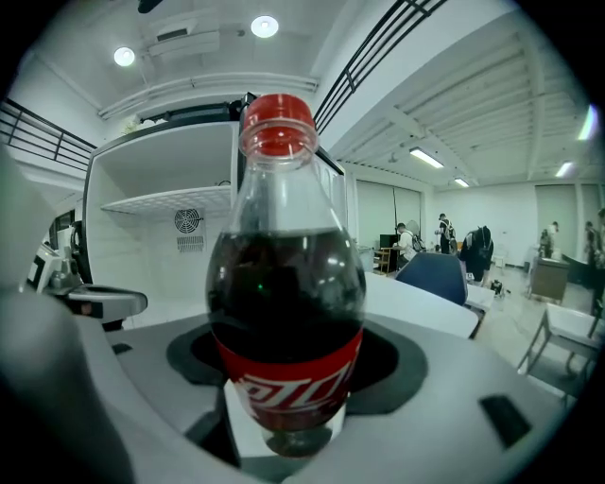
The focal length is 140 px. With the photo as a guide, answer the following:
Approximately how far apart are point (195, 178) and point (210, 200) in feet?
0.384

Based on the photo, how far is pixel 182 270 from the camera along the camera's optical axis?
373 millimetres

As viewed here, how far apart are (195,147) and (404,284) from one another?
852 millimetres

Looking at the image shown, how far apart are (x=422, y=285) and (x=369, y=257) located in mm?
2505

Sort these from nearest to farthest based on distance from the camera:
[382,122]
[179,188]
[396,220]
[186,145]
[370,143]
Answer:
[186,145] → [179,188] → [382,122] → [370,143] → [396,220]

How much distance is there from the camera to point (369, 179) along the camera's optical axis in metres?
3.369

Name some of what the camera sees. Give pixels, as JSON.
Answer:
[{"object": "drink", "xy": [285, 284]}, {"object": "red cap", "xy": [280, 122]}]

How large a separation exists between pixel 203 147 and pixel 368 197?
3.968 meters

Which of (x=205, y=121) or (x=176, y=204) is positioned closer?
(x=205, y=121)

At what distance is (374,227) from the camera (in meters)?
3.547

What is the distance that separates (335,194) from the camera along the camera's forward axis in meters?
0.411

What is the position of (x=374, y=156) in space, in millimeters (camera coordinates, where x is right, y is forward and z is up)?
(1776, 2755, 1946)

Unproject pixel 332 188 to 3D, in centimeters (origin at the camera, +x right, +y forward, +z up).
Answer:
(10.2, 39.4, 15.3)

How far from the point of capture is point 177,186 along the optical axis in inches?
13.49

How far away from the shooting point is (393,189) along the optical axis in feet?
11.853

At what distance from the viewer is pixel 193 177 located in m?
0.334

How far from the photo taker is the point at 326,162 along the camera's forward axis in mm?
376

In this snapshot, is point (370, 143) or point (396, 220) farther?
point (396, 220)
